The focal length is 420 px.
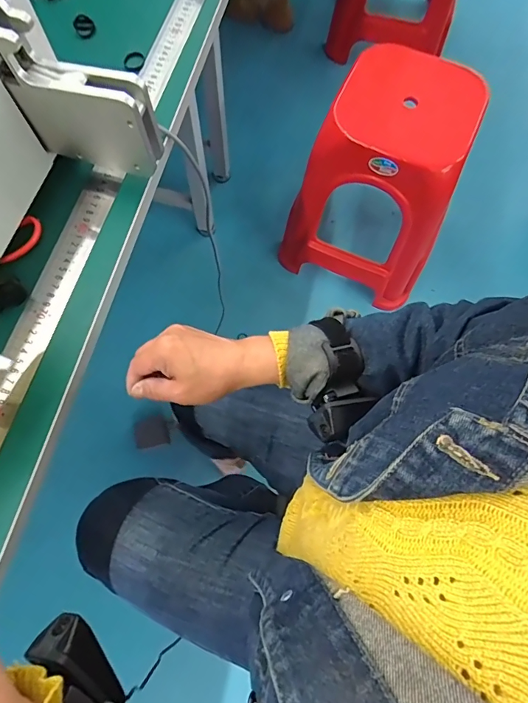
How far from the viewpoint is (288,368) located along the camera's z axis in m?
0.359

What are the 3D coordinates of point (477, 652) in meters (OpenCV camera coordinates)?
(0.081, 0.114, 0.157)

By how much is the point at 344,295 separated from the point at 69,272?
0.981 metres

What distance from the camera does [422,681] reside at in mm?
151

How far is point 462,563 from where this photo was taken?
182 millimetres

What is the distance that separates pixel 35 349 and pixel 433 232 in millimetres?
950

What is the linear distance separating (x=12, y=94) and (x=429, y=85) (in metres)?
0.814

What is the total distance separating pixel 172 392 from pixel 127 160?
0.234 m

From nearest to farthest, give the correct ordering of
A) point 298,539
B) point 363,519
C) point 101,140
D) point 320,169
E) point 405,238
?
1. point 363,519
2. point 298,539
3. point 101,140
4. point 320,169
5. point 405,238

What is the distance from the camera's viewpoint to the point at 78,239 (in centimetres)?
42.9

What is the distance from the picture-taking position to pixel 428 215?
3.188 feet

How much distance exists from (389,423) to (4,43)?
39.9 cm

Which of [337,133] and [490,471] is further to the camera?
[337,133]

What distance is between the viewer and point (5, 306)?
0.404m

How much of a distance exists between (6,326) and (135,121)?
22.6 cm

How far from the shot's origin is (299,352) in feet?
1.166

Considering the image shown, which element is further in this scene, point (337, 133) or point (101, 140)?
point (337, 133)

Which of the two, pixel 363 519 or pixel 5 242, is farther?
pixel 5 242

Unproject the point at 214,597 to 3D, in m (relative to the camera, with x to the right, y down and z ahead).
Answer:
(-0.054, 0.267, 0.451)

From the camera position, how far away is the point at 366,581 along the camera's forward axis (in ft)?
0.704

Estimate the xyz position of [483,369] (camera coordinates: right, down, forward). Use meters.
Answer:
(0.121, 0.010, 0.230)

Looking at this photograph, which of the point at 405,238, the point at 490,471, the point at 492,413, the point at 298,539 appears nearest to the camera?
the point at 490,471

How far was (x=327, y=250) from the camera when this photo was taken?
3.695 ft
